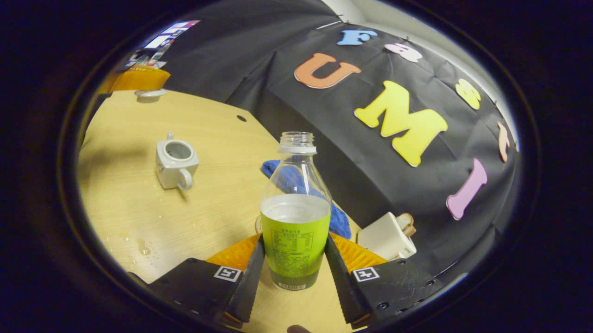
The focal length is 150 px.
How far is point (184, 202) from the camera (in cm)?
17.8
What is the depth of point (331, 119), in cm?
59.1
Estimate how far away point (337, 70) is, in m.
0.58
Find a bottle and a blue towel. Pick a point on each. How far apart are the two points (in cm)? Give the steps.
Bottle: pixel (295, 207), depth: about 9.7 cm
Blue towel: pixel (291, 177), depth: about 10.4 cm
Difference in the image plane: about 2.3 cm
Depth difference = 10.4 - 9.7 = 0.7 cm
Total distance = sqrt(difference in the image plane^2 + depth difference^2) = sqrt(2.3^2 + 0.7^2) = 2.4 cm
